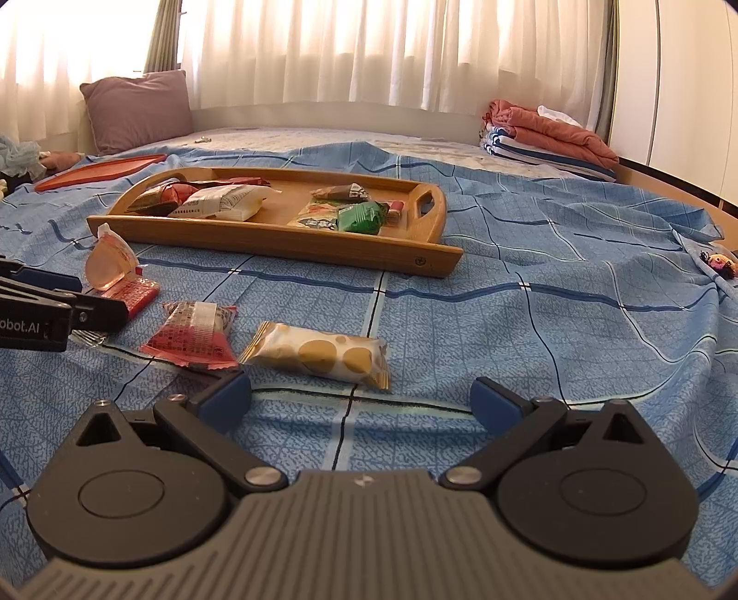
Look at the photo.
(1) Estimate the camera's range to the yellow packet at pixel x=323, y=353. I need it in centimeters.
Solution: about 15 centimeters
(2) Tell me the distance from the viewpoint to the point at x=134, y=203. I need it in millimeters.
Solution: about 289 millimeters
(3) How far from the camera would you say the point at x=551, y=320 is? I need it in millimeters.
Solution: about 212 millimeters
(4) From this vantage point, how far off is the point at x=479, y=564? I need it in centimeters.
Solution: about 3 centimeters
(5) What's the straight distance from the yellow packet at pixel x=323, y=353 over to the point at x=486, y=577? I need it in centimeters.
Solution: about 13 centimeters
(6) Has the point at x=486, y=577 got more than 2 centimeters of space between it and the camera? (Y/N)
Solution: Y
